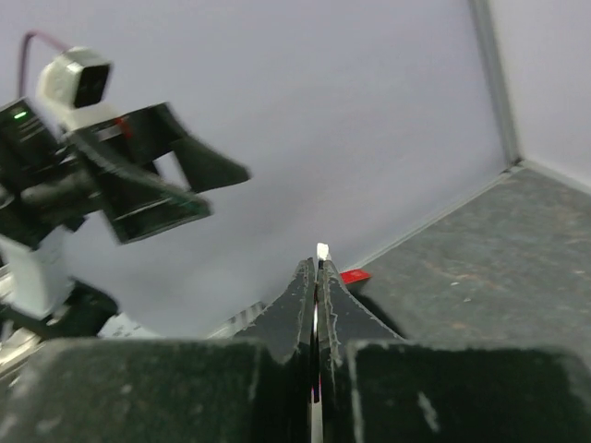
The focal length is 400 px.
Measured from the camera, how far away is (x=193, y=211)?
1.117 feet

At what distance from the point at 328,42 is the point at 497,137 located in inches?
18.70

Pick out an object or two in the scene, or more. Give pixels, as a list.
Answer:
- long white wrapped straw (321, 250)

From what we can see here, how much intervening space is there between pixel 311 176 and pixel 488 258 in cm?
39.6

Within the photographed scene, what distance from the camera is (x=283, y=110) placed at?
794mm

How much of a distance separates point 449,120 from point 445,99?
0.050 m

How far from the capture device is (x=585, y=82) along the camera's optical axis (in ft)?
2.129

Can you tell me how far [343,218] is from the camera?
0.935 metres

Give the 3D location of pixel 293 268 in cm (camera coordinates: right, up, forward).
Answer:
(-0.4, -11.3, 96.8)

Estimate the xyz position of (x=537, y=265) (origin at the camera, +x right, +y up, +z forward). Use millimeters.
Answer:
(430, -78, 678)

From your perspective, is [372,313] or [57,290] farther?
[372,313]

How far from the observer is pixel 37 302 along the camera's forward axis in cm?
54.6

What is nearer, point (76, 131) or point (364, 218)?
point (76, 131)

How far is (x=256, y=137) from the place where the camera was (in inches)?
31.81

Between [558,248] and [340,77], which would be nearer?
[558,248]

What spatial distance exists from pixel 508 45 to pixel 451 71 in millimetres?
118

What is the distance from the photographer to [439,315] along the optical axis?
705 millimetres

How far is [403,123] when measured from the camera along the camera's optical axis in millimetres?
859
